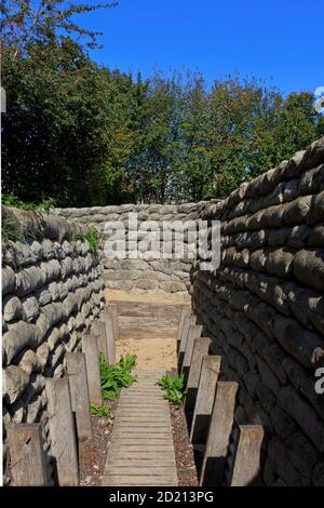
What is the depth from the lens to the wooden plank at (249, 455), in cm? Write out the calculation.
Edge pixels: (253, 424), (243, 486)
Actual size across the line of sight ≈ 35.4 cm
Apparent size = √((253 - 243)² + (486 - 424)²) = 63 px
Focal length ≈ 440 px
Distance = focal length × actual size / apparent size = 440 × 35.4 / 63 = 247.2 cm
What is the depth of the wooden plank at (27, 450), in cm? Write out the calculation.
Edge pixels: (23, 423), (30, 485)
Actual size across the line of sight ≈ 33.4 cm
Apparent size = √((30 - 23)² + (485 - 423)²) = 62 px
Distance = focal length × actual size / apparent size = 440 × 33.4 / 62 = 237.0 cm
